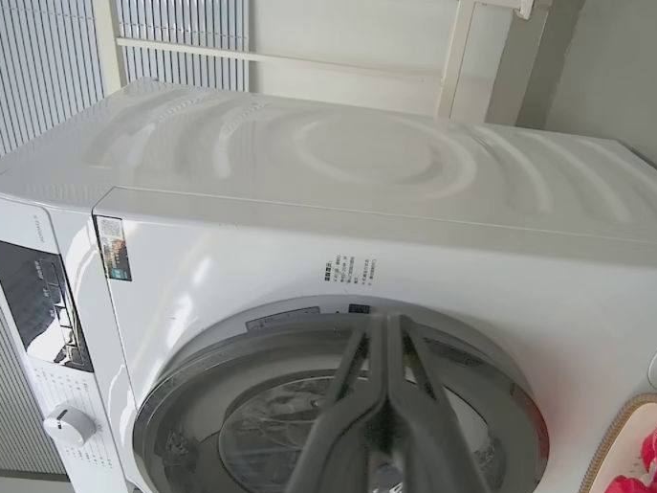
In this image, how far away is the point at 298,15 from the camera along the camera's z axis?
4.036 ft

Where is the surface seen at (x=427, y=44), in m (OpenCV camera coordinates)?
(0.260, -0.526, 1.262)

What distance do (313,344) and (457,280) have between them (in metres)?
0.149

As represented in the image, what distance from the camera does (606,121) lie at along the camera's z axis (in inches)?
33.28

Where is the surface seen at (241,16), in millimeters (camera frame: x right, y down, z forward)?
(-207, -553, 1215)

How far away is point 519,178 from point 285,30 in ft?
2.870

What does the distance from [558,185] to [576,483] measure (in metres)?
0.400

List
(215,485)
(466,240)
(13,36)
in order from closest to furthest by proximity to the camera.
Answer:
(466,240) < (215,485) < (13,36)

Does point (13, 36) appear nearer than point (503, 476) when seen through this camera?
No

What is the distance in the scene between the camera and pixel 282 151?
0.601 meters

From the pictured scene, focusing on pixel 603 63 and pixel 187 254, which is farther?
pixel 603 63

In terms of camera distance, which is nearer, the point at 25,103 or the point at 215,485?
the point at 215,485

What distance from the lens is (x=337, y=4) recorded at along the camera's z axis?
1.215m

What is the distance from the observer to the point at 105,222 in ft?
1.451

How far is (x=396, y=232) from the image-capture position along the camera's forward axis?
1.450ft

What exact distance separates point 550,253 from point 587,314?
0.084 m

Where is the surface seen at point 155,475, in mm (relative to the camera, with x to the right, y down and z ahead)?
(-194, 257, 521)

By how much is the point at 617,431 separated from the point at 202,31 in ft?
3.952

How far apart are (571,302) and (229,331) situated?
1.108ft

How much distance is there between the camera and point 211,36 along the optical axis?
4.021 ft

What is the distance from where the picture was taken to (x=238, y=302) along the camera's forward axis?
467 millimetres

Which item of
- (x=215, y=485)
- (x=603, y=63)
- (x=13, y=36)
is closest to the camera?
(x=215, y=485)

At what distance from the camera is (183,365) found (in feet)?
1.507
